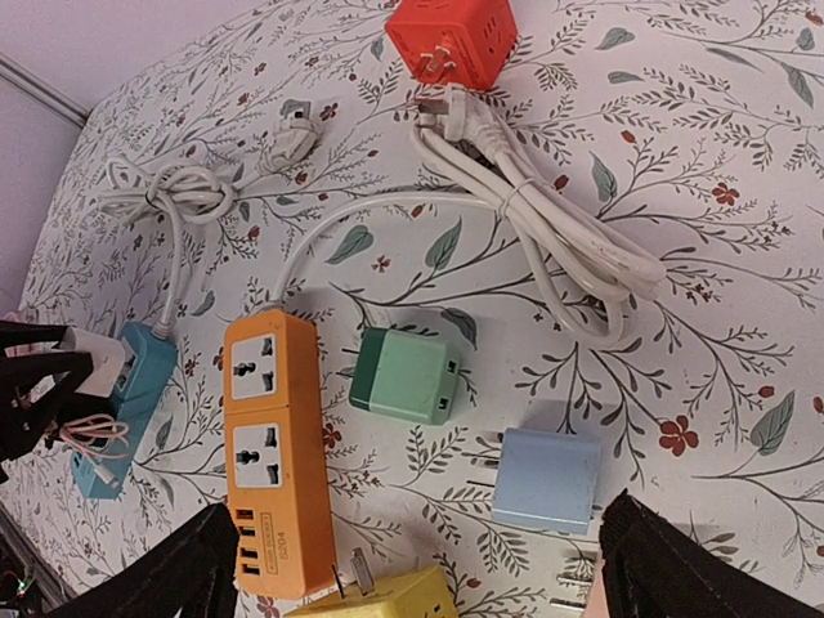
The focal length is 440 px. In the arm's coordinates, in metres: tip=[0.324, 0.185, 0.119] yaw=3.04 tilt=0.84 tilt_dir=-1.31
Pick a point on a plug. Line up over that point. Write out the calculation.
Plug: pixel (106, 361)
Spot straight below the gripper: (496, 494)
Gap right in the picture ≈ -0.251 m
Gap up in the picture ≈ 0.071 m
Picture right, in the arm's axes = (cos(yaw), sin(yaw)) = (cos(3.04), sin(3.04)) = (-0.995, 0.101)
Picture up, in the arm's axes = (-sin(yaw), cos(yaw)) = (-0.101, -0.995)
Move = gap right × picture right + gap up × picture up = -0.251 × (-0.995, 0.101) + 0.071 × (-0.101, -0.995) = (0.243, -0.096) m
New position = tip + move = (0.324, 0.185) + (0.243, -0.096) = (0.567, 0.089) m
Distance to move = √(0.243² + (-0.096)²) = 0.261 m
Already lined up (within 0.02 m)? 0.261 ≥ 0.02, so no
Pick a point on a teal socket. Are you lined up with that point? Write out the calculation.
Teal socket: pixel (122, 386)
Spot straight below the gripper: (496, 494)
Gap right in the picture ≈ -0.269 m
Gap up in the picture ≈ 0.058 m
Picture right, in the arm's axes = (cos(yaw), sin(yaw)) = (cos(3.04), sin(3.04)) = (-0.995, 0.101)
Picture up, in the arm's axes = (-sin(yaw), cos(yaw)) = (-0.101, -0.995)
Move = gap right × picture right + gap up × picture up = -0.269 × (-0.995, 0.101) + 0.058 × (-0.101, -0.995) = (0.262, -0.085) m
New position = tip + move = (0.324, 0.185) + (0.262, -0.085) = (0.586, 0.100) m
Distance to move = √(0.262² + (-0.085)²) = 0.275 m
Lined up (within 0.02 m)? 0.275 ≥ 0.02, so no
